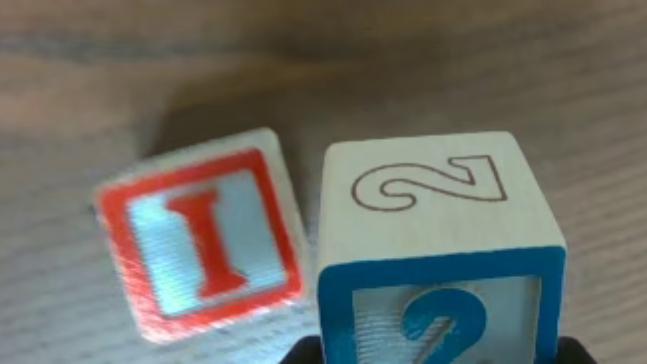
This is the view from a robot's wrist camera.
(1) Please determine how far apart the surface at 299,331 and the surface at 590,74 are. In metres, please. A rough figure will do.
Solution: That's roughly 0.09 m.
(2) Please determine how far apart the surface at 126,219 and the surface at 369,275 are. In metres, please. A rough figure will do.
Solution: That's roughly 0.06 m.
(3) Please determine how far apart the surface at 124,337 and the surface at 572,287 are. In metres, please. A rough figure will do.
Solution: That's roughly 0.11 m.
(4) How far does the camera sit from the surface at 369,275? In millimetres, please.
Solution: Approximately 76 mm.
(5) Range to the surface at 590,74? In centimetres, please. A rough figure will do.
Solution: 15 cm or so.
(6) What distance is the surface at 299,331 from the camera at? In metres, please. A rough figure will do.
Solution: The camera is 0.16 m from the surface at 299,331.
